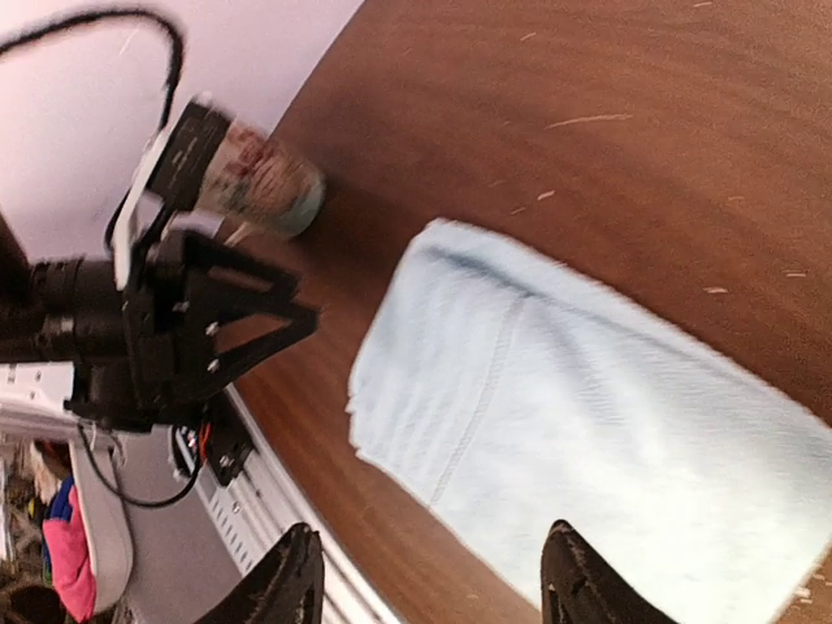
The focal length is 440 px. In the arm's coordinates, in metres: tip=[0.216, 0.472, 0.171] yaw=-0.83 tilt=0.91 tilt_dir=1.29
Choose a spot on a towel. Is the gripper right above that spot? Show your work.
Towel: at (524, 399)
Where the gripper would land: (588, 484)
Error right in the image: about -0.034 m
Error up in the image: about 0.050 m
Image right, in the arm's axes = (cos(yaw), sin(yaw)) = (cos(-0.83), sin(-0.83)) = (0.675, -0.738)
Image up, in the arm's axes = (-sin(yaw), cos(yaw)) = (0.738, 0.675)
Move = error right * image right + error up * image up = -0.034 * (0.675, -0.738) + 0.050 * (0.738, 0.675) = (0.014, 0.059) m
New position = tip + move = (0.216, 0.472) + (0.014, 0.059) = (0.230, 0.531) m
Length of the move = sqrt(0.014^2 + 0.059^2) = 0.061 m
Lined up (within 0.02 m)? 0.061 >= 0.02, so no
